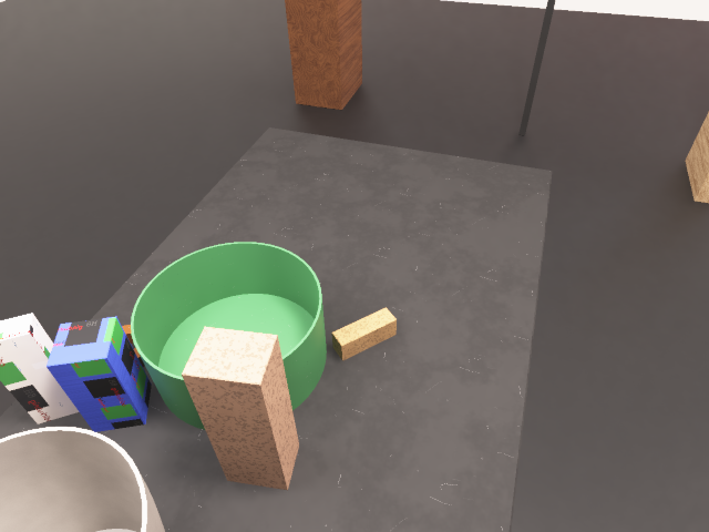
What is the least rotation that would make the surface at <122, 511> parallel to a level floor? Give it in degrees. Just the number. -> 81
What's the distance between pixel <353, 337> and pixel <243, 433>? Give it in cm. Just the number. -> 20.2
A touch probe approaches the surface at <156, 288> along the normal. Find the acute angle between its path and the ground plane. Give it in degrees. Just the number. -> 1
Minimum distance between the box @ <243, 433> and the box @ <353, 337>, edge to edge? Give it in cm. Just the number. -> 11.7
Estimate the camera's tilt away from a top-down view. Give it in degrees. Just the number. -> 47
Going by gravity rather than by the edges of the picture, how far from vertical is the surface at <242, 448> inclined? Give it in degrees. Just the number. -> 0
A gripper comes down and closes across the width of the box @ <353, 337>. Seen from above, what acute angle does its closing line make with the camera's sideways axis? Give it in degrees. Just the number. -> 61
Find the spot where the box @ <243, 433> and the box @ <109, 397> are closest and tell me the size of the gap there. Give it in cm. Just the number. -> 11.1
